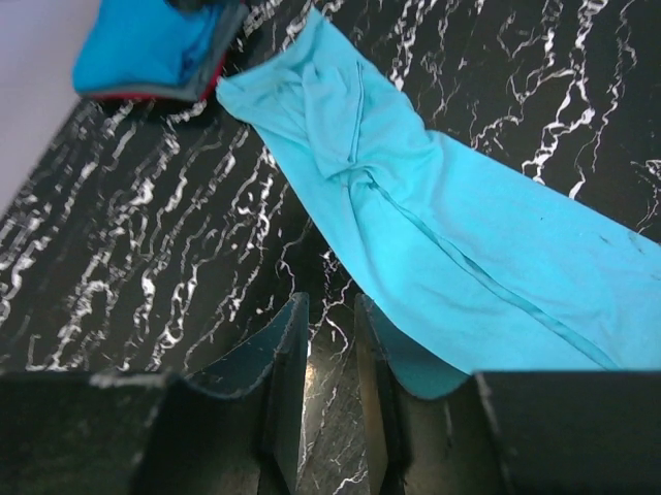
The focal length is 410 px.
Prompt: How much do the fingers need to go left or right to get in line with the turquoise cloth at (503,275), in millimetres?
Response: Right by 168 mm.

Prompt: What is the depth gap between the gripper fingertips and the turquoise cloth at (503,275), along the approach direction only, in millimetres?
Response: ~155 mm.

